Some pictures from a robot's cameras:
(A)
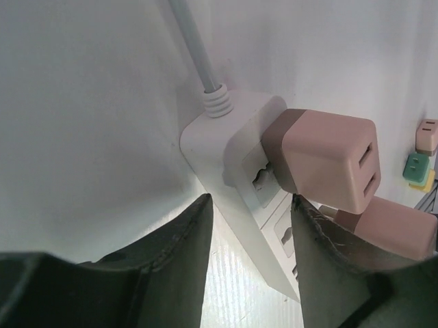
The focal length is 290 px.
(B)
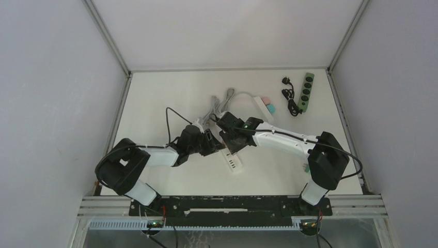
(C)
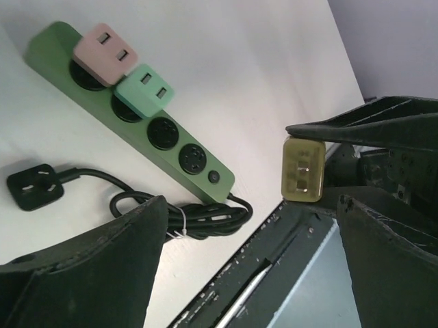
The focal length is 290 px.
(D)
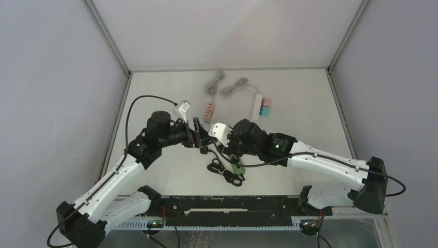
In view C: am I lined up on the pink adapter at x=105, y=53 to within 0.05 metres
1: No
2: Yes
1
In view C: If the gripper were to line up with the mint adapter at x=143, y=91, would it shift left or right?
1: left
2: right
1
